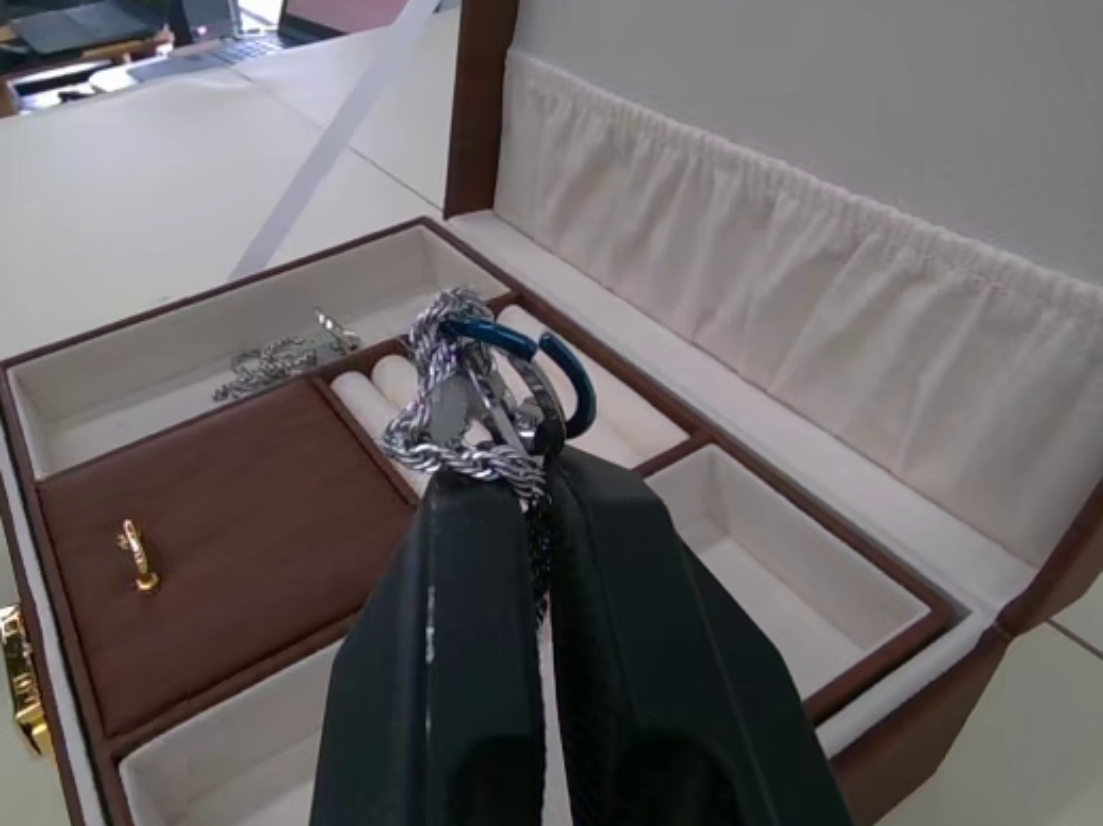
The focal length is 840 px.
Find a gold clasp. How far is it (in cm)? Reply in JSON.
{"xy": [26, 701], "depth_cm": 17.2}
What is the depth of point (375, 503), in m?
0.19
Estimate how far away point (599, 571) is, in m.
0.07
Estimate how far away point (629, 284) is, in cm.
25.9
